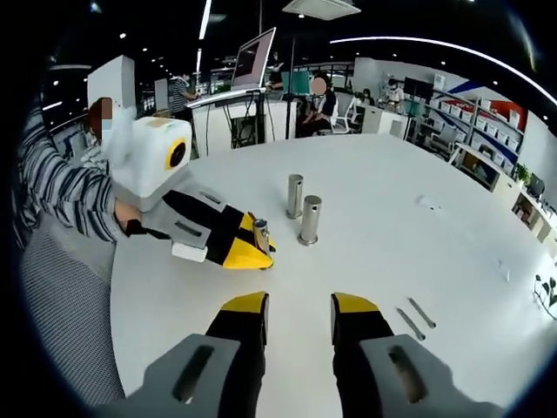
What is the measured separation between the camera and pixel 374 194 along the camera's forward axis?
34.1 cm

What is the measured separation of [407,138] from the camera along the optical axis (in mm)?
3611

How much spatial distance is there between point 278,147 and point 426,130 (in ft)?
15.883

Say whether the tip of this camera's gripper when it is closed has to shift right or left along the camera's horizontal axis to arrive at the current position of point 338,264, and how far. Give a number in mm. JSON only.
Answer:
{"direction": "right", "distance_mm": 55}

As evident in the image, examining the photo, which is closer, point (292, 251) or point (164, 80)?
point (292, 251)

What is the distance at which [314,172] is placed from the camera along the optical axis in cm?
40.0

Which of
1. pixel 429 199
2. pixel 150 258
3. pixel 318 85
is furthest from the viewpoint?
pixel 318 85

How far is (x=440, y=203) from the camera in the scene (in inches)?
13.14

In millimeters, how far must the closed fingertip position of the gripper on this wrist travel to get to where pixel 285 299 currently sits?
59

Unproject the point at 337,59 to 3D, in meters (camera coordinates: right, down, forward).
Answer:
(1.389, -4.498, 3.857)

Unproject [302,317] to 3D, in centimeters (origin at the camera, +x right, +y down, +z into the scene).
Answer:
(1.2, 10.3, 16.1)

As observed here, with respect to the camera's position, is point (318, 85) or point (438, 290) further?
point (318, 85)

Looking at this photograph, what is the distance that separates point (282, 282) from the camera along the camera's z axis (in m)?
0.193

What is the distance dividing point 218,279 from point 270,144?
45.5cm

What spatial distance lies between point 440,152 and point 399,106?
1.363 meters

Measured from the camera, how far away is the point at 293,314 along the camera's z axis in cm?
16.3

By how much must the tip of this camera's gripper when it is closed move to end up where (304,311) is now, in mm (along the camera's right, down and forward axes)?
(10, 36, 41)

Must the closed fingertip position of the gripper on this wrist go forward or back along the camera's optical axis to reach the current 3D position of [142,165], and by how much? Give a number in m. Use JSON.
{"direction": "back", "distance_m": 0.029}

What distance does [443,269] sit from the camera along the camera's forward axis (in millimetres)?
194

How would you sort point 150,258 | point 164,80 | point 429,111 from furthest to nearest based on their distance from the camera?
point 429,111 → point 164,80 → point 150,258

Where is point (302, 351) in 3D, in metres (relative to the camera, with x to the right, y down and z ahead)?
(0.011, 0.125, 0.133)

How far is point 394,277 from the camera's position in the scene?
0.194 m

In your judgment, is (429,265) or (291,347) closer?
(291,347)

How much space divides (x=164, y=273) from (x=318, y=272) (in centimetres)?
19.5

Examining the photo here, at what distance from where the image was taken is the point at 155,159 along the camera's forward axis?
0.333 feet

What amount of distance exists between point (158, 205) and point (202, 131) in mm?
1927

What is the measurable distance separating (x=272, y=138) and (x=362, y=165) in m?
1.663
